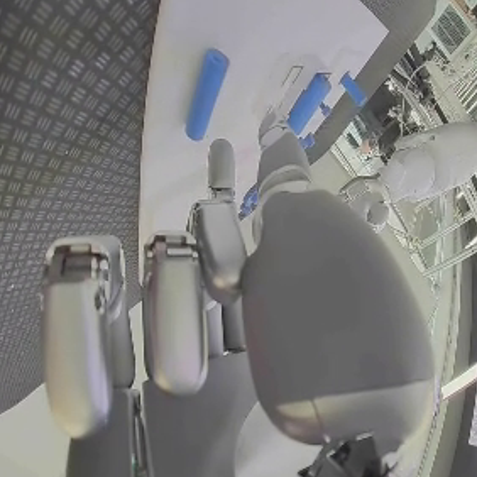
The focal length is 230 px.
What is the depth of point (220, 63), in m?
0.117
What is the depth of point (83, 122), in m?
0.094
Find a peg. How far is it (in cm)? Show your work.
Position in the image: (208, 93)
Edges: (193, 139), (218, 51)
Span in the image = √((218 − 193)² + (139 − 51)²) = 91 px
Real span ≈ 5.0 cm
Depth = focal length × real span / span in the image = 230 × 5.0 / 91 = 12.6 cm
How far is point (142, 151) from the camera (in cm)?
14.4
